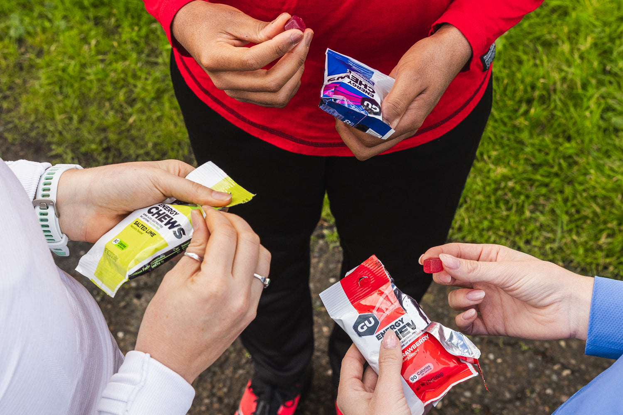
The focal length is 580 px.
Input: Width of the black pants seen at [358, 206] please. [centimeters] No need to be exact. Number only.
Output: 35
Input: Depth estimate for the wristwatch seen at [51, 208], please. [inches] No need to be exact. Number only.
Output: 18
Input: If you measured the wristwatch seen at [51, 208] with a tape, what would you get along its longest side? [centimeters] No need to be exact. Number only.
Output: 7
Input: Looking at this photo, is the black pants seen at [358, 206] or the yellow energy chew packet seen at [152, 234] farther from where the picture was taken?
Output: black pants
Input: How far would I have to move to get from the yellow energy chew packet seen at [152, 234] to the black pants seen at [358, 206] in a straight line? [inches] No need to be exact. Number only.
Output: 8
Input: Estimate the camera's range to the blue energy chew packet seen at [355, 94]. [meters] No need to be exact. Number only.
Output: 0.45
